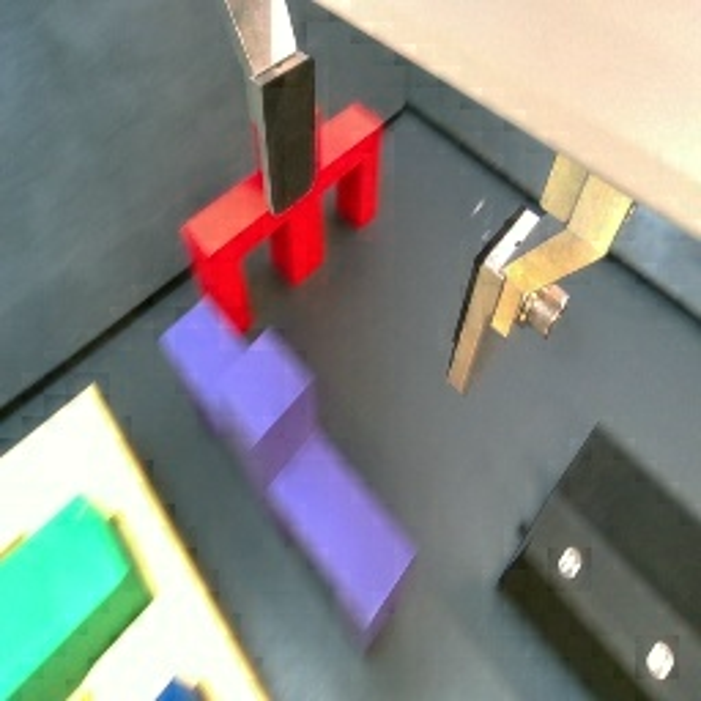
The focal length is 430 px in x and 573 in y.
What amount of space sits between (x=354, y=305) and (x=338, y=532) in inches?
6.71

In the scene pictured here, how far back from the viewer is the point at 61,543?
170mm

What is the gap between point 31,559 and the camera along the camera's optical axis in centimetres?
16.7

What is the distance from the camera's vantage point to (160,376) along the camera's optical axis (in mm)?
303

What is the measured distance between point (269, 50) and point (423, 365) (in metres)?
0.215

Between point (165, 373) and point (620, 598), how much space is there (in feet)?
0.987

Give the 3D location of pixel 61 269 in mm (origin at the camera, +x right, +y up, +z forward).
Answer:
(-193, 43, 292)

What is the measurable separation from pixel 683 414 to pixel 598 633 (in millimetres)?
170

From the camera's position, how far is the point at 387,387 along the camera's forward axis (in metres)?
0.300

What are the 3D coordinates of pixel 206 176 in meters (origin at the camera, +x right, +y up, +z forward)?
(-0.108, 0.106, 0.341)

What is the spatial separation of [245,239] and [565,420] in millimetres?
232

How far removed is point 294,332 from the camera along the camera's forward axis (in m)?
0.321

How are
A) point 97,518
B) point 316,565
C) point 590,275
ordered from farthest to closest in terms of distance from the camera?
point 590,275
point 316,565
point 97,518

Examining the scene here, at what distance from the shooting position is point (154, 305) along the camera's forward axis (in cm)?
33.3

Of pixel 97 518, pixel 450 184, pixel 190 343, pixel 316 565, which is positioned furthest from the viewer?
pixel 450 184

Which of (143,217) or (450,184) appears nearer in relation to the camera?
(143,217)

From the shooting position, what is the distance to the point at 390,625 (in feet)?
0.761

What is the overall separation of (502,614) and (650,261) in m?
0.249

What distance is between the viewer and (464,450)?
27.9 centimetres

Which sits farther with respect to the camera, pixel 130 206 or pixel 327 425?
pixel 130 206

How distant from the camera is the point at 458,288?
1.119ft

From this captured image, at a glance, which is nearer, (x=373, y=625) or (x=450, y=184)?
(x=373, y=625)

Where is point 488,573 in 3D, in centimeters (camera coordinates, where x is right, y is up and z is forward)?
(8.4, -9.5, 24.5)
